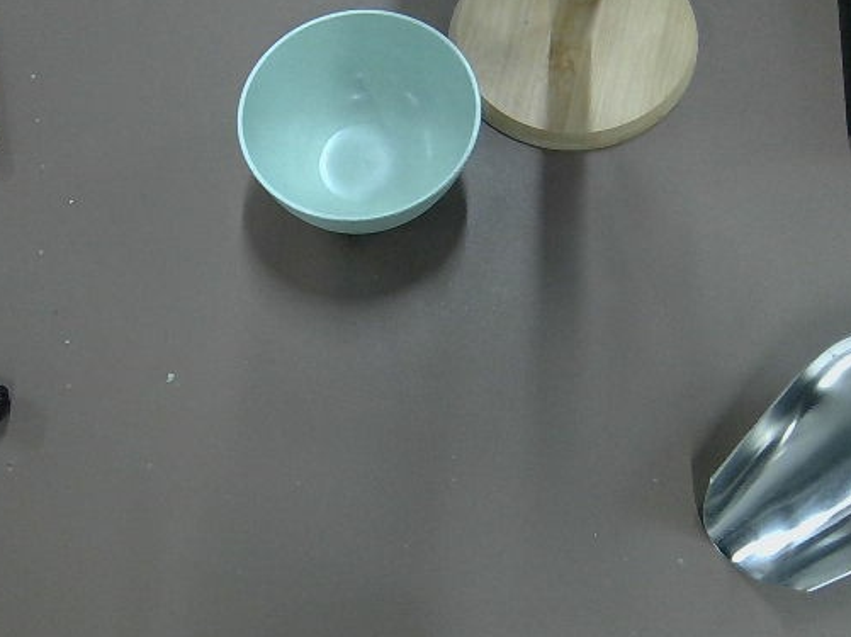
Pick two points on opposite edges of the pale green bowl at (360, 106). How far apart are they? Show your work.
True size: about 13.0 cm
Edge pixels: (278, 199), (443, 35)
Apparent size = sqrt((443 - 278)^2 + (199 - 35)^2) = 233 px
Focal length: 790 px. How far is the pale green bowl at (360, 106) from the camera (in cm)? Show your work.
Depth = focal length * true size / apparent size = 790 * 13.0 / 233 = 44.1 cm
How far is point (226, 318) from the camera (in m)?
0.47
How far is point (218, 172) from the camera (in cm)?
49.6
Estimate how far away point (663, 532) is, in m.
0.41
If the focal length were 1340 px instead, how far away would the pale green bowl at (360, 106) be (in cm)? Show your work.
Depth = focal length * true size / apparent size = 1340 * 13.0 / 233 = 74.8 cm
